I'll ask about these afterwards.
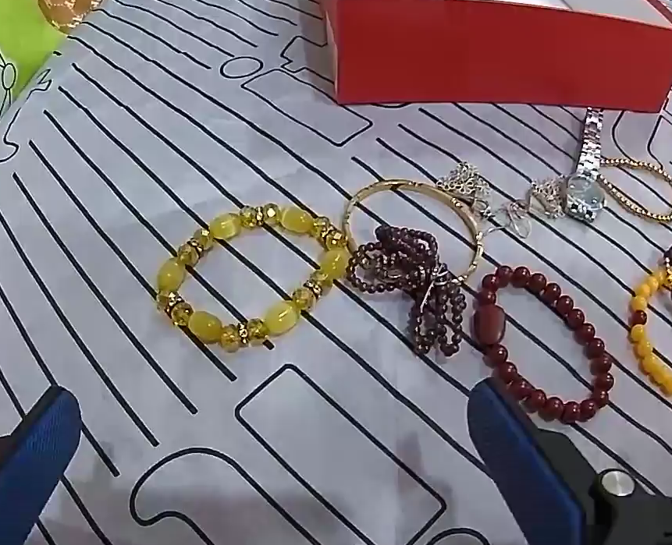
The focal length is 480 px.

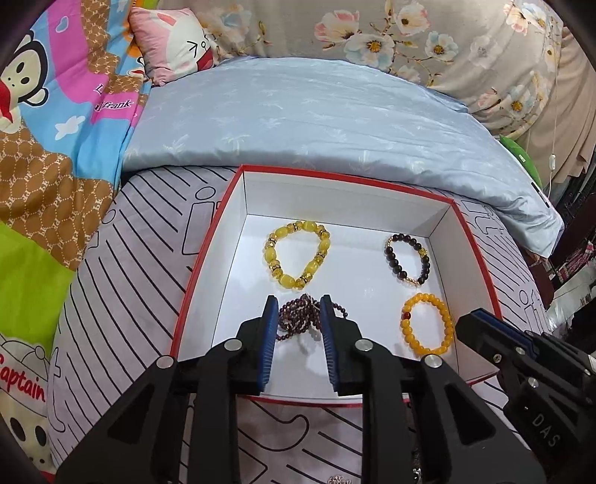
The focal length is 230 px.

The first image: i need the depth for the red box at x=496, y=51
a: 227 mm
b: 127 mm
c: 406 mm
a
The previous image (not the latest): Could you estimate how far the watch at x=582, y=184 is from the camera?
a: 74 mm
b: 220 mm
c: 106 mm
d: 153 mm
b
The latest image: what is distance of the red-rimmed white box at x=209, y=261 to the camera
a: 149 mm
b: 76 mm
a
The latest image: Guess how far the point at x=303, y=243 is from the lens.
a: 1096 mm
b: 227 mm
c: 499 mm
b
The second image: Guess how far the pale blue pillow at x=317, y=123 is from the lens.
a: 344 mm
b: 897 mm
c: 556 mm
a
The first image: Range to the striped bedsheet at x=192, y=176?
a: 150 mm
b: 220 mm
b
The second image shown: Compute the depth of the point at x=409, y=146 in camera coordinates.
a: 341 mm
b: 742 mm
a
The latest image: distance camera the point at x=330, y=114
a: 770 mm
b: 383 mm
b
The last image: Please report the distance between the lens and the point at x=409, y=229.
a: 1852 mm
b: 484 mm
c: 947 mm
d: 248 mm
d
